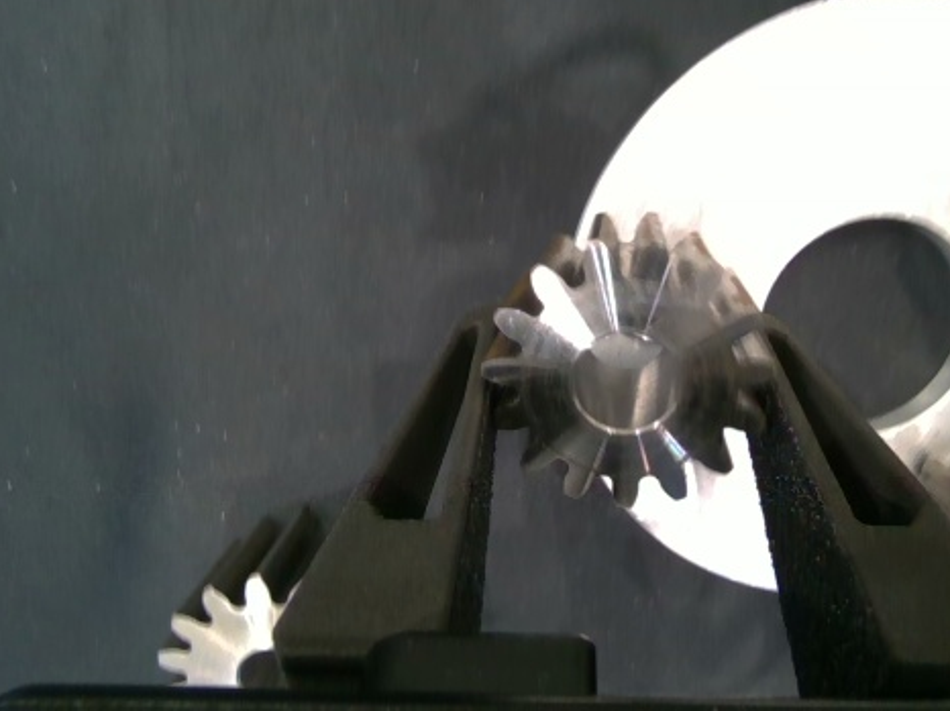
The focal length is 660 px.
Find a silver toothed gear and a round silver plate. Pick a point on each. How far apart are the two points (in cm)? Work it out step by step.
Silver toothed gear: at (632, 394), depth ≈ 9.9 cm
Round silver plate: at (804, 139), depth ≈ 13.8 cm
Difference in the image plane ≈ 6.4 cm
Depth difference = 13.8 - 9.9 = 3.9 cm
Total distance = √(difference in the image plane² + depth difference²) = √(6.4² + 3.9²) = 7.5 cm
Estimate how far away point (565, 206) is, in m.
0.148
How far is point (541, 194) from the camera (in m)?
0.147
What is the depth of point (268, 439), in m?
0.160
